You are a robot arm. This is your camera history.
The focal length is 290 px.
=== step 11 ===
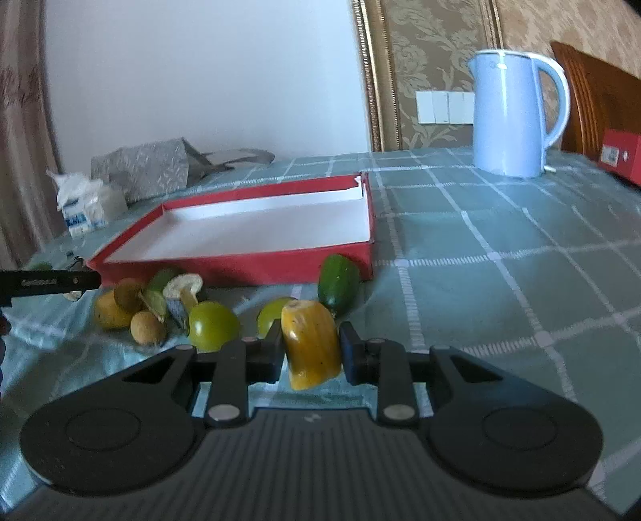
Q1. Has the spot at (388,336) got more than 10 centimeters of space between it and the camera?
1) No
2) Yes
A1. 2)

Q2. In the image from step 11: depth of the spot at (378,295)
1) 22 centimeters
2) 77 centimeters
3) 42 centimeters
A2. 1)

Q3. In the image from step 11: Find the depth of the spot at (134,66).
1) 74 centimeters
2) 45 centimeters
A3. 1)

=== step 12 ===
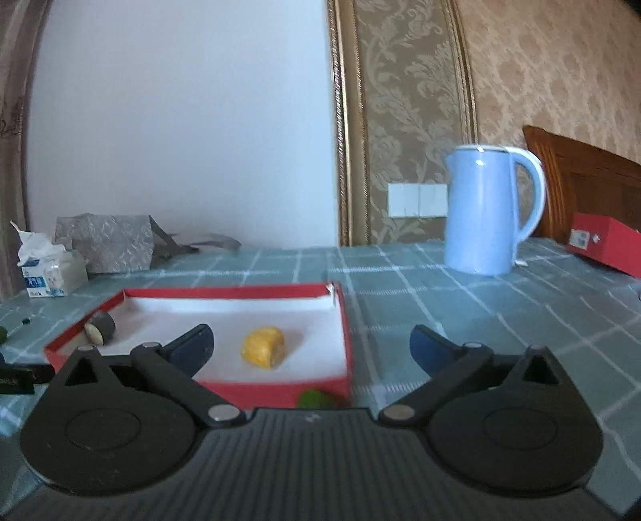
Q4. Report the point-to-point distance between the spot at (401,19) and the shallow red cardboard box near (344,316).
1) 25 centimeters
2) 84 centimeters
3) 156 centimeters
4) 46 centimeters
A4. 2)

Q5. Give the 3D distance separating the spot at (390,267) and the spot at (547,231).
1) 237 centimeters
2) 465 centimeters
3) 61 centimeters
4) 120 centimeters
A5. 3)

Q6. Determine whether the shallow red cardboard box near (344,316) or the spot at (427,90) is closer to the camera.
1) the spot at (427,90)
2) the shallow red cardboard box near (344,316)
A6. 2)

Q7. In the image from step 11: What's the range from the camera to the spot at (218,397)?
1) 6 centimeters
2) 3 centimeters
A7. 1)

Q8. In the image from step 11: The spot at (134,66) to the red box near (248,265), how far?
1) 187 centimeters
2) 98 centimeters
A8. 2)

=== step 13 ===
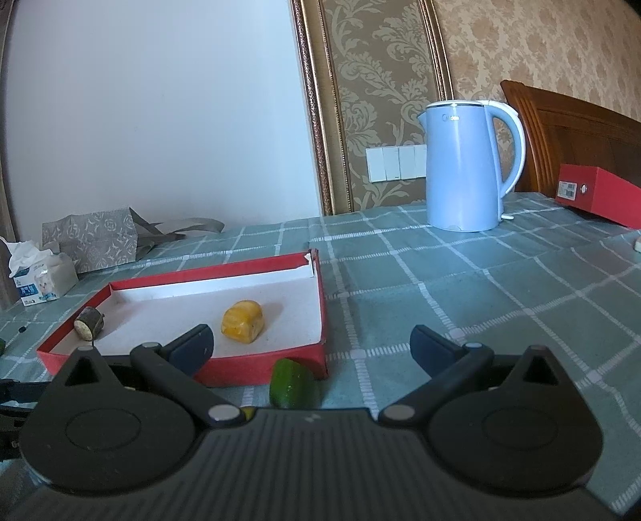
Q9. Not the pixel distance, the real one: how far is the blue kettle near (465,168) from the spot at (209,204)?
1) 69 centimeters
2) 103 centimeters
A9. 1)

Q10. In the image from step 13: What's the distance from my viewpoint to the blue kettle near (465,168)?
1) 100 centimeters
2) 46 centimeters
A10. 2)

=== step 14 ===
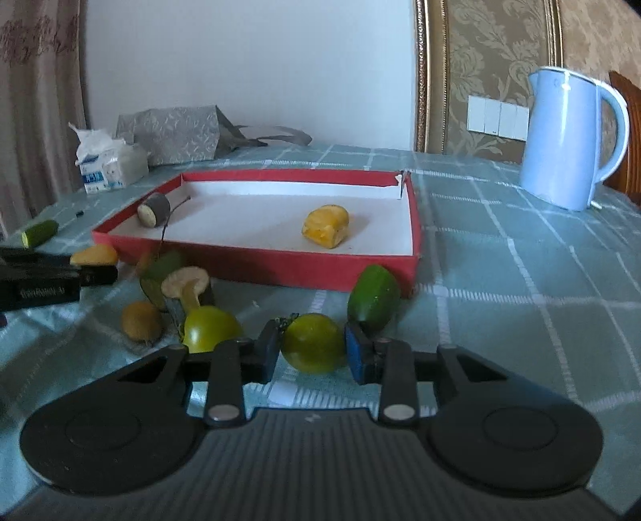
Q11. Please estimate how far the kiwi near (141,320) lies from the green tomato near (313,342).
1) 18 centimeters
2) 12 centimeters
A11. 2)

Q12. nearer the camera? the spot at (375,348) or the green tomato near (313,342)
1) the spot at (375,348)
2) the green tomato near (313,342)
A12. 1)

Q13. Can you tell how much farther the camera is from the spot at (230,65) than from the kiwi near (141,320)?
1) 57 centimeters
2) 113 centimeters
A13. 1)

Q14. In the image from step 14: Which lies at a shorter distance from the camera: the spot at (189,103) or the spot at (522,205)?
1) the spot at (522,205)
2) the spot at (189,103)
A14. 1)

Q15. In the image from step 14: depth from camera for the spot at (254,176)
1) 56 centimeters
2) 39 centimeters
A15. 2)

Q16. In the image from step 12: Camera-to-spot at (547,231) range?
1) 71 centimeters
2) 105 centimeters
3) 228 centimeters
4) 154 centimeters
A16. 1)

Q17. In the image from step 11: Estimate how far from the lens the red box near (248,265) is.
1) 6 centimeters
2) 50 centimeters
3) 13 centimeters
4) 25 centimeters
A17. 4)

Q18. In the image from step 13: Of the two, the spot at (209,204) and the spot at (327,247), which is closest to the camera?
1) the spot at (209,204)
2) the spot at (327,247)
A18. 2)

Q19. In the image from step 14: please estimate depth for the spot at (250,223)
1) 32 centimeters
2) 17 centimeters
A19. 1)

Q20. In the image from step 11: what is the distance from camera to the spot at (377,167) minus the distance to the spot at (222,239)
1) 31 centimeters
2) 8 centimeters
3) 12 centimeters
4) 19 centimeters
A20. 4)

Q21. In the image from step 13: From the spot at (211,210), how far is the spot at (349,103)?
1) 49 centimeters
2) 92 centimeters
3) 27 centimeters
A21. 1)

